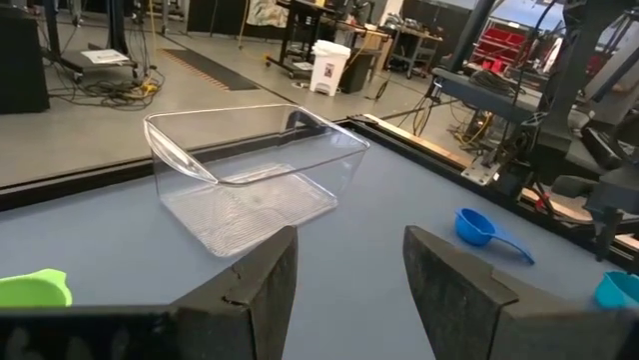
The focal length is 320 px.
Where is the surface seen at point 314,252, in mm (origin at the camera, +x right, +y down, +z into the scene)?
(-10, 82, 388)

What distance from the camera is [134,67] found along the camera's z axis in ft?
10.289

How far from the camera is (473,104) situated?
108.4cm

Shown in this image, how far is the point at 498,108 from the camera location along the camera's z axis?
1023 millimetres

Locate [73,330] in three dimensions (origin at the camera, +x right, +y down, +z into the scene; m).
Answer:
(-0.028, 0.016, 0.036)

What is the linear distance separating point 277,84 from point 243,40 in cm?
228.9

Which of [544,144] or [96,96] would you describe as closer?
[544,144]

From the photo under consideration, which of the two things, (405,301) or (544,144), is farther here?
(544,144)

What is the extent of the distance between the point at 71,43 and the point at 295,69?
2.635 m

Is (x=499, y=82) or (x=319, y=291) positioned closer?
(x=319, y=291)

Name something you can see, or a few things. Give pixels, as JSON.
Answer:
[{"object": "basket", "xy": [254, 171]}]

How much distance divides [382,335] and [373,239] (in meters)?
0.148

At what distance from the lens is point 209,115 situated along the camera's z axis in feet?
1.319

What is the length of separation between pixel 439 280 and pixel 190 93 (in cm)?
356.0

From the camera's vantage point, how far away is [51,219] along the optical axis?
0.325 metres

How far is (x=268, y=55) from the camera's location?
540.5 cm

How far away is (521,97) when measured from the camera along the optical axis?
1.065 metres

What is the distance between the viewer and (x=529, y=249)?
53.0cm
